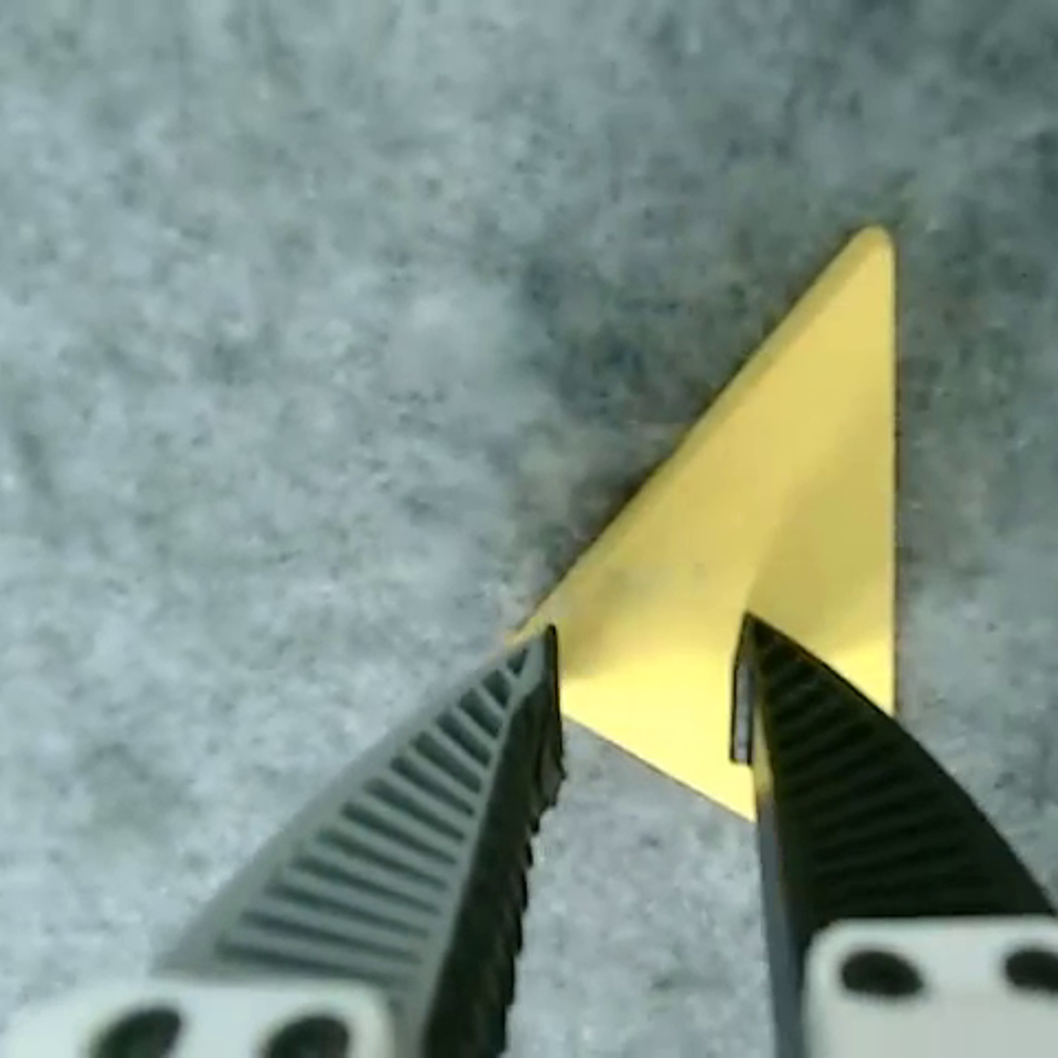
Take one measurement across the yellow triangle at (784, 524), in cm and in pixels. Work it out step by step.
Real size ≈ 3.9 cm
Edges: (683, 438), (893, 617)
Size in the image = √((893 − 683)² + (617 − 438)²) = 276 px
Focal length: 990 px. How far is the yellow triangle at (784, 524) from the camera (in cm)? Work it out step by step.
Depth = focal length × real size / size in the image = 990 × 3.9 / 276 = 14.0 cm
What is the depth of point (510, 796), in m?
0.10
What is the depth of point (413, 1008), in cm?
7.5
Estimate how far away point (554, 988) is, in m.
0.17
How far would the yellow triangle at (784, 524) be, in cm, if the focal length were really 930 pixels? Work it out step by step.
Depth = focal length × real size / size in the image = 930 × 3.9 / 276 = 13.1 cm
